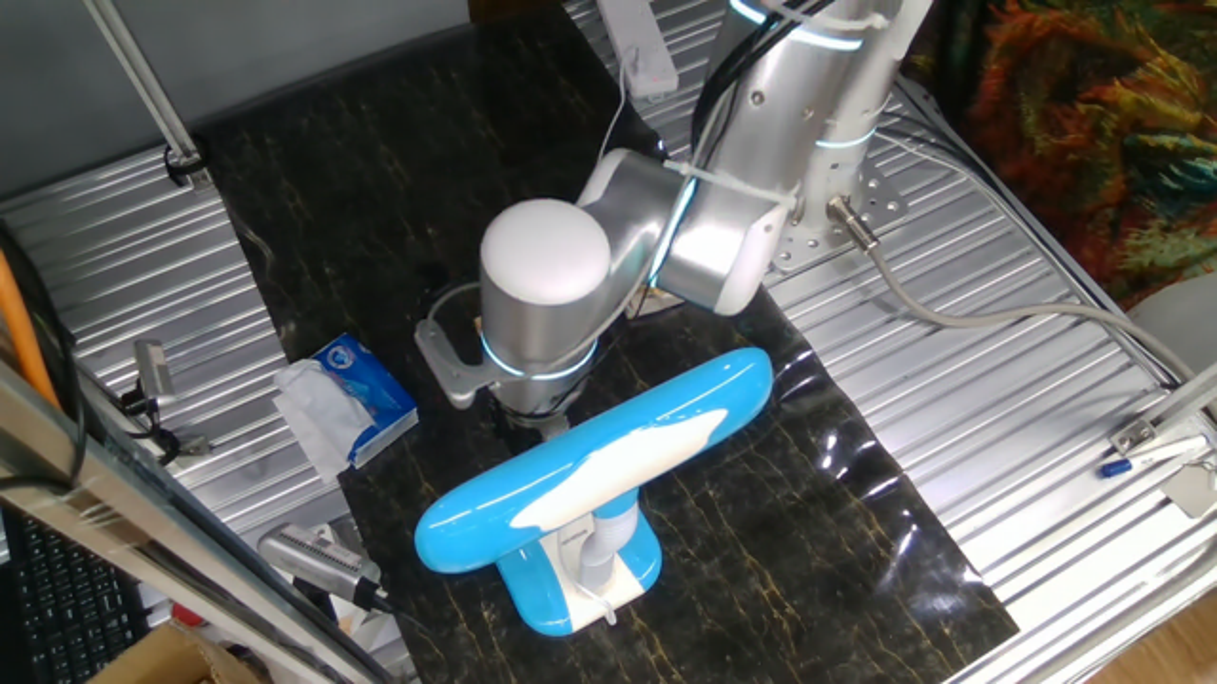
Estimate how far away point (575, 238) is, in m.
0.60
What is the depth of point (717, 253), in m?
0.69
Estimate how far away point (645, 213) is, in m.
0.68
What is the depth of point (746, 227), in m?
0.68
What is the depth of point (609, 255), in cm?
62.8
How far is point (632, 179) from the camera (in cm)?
70.2
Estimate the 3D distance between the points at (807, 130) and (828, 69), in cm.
4.6
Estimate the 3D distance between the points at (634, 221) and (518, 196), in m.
0.10
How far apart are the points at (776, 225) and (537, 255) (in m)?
0.20
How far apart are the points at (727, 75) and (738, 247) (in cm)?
13.2
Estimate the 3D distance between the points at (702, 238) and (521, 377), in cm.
19.0
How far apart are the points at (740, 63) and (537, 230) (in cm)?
18.8
